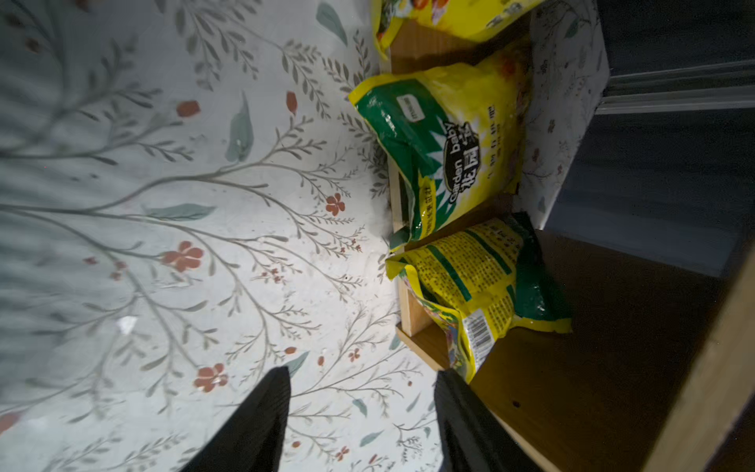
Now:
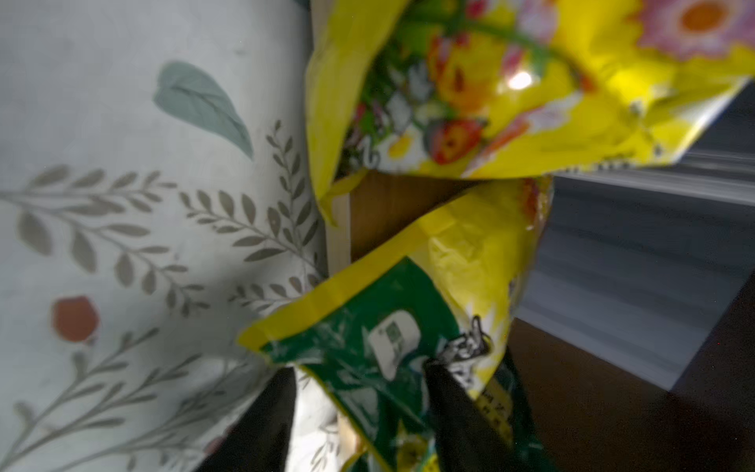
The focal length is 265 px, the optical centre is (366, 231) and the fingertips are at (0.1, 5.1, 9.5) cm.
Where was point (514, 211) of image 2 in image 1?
[493, 71]
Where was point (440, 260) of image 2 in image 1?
[437, 90]
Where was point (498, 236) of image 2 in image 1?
[476, 80]
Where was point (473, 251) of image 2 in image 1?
[458, 86]
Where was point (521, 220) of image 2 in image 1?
[497, 75]
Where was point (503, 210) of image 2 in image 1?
[484, 70]
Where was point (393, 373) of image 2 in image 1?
[411, 119]
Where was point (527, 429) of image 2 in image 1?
[538, 267]
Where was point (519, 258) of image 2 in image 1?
[497, 96]
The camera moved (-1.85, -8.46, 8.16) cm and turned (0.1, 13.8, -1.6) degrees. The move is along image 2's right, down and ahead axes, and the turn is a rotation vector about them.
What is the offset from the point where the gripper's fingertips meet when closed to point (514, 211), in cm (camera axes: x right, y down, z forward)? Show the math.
Match in image 1: (493, 71)
Lens distortion: small, but non-square pixels can throw off triangulation
Depth by eye ≈ 10.2 cm
Right of the camera = (x - centre x) × depth / focal length = (514 - 366) × 10.2 / 265 = 5.7 cm
Down from the camera = (y - centre y) × depth / focal length = (211 - 231) × 10.2 / 265 = -0.8 cm
From the fingertips = (right, down, depth) - fingertips = (5.7, -0.8, 10.2) - (0.1, 5.1, 9.5) = (5.6, -5.9, 0.7) cm
Would the fingertips close on that exact spot? no
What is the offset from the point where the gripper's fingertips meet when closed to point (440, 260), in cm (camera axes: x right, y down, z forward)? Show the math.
Match in image 1: (437, 90)
Lens distortion: small, but non-square pixels can throw off triangulation
Depth by eye ≈ 7.6 cm
Right of the camera = (x - centre x) × depth / focal length = (440 - 366) × 7.6 / 265 = 2.1 cm
Down from the camera = (y - centre y) × depth / focal length = (260 - 231) × 7.6 / 265 = 0.8 cm
From the fingertips = (right, down, depth) - fingertips = (2.1, 0.8, 7.6) - (0.1, 5.1, 9.5) = (2.0, -4.3, -1.9) cm
Would the fingertips close on that exact spot? no
